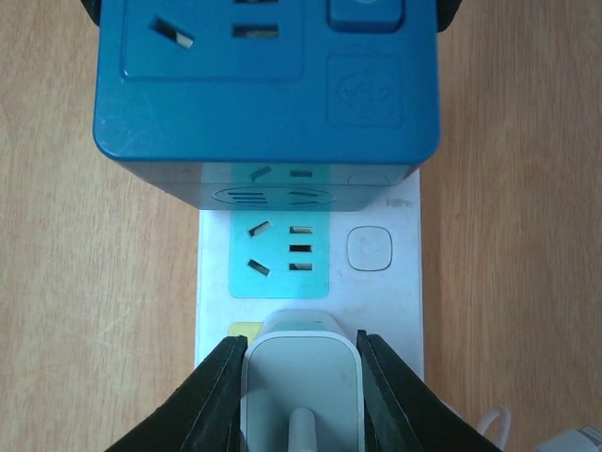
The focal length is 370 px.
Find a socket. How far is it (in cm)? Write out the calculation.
Position in the image: (278, 249)
Opposite edges: (229, 254), (328, 254)
Size in pixels = 328 - 229 = 99 px
True size ≈ 3.4 cm
Depth = focal length * true size / size in pixels = 370 * 3.4 / 99 = 12.7 cm
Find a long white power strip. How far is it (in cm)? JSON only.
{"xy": [374, 268], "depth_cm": 12.6}
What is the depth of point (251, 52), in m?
0.062
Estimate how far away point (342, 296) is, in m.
0.125
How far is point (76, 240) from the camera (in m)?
0.156
